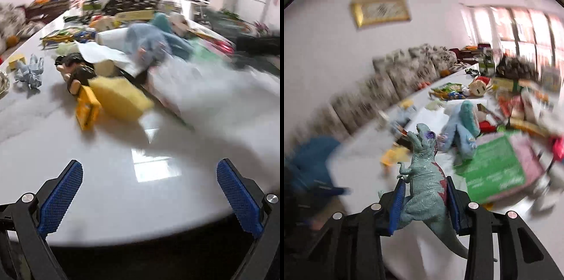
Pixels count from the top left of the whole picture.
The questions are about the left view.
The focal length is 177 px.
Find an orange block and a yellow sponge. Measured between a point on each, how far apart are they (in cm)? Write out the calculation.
Orange block: pixel (86, 109), depth ≈ 18.8 cm
Yellow sponge: pixel (118, 97), depth ≈ 19.1 cm
Offset across the image ≈ 3.8 cm
Depth offset = 19.1 - 18.8 = 0.3 cm
Distance = √(offset across the image² + depth offset²) = √(3.8² + 0.3²) = 3.8 cm
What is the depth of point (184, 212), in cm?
13.0
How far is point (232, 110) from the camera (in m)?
0.242
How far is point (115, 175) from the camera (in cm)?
15.3
